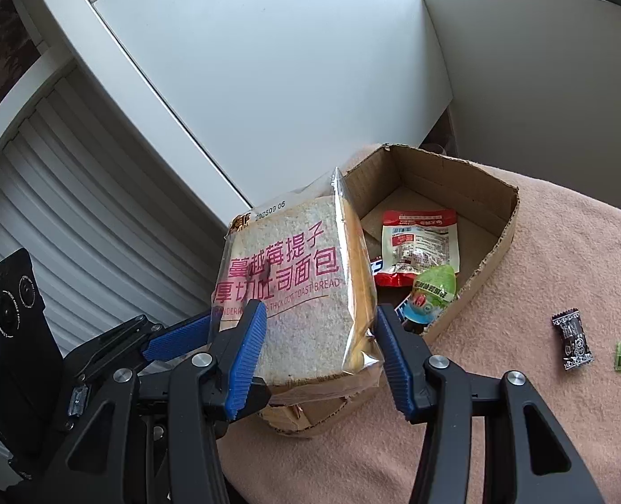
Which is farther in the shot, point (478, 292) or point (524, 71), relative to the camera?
point (524, 71)

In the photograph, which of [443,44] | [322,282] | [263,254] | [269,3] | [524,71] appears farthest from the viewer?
[443,44]

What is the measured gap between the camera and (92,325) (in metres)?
0.34

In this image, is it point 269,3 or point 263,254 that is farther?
point 269,3

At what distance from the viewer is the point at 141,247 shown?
374 millimetres

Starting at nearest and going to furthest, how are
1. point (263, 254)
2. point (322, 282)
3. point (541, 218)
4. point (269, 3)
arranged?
point (322, 282) → point (263, 254) → point (541, 218) → point (269, 3)

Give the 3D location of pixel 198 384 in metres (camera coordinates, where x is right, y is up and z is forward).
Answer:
(-0.032, -0.039, 0.069)

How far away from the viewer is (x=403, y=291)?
0.24m

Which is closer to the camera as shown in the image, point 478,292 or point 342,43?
point 478,292

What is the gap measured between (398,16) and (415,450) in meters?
0.66

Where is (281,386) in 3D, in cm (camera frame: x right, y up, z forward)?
(-1.2, -5.4, 10.0)

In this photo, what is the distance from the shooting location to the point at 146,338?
137 millimetres

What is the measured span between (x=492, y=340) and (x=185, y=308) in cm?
47.1

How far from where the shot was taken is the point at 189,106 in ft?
0.79

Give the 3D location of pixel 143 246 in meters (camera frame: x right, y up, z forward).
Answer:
(-0.263, 0.006, 0.375)

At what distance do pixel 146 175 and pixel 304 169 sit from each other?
0.23 metres

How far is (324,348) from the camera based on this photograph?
9.8 centimetres

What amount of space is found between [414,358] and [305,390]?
45 mm

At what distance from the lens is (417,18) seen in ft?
1.33

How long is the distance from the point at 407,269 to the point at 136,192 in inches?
14.66

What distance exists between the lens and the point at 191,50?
21.1 cm

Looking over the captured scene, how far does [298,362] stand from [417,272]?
155 mm

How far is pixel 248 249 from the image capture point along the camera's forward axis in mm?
142
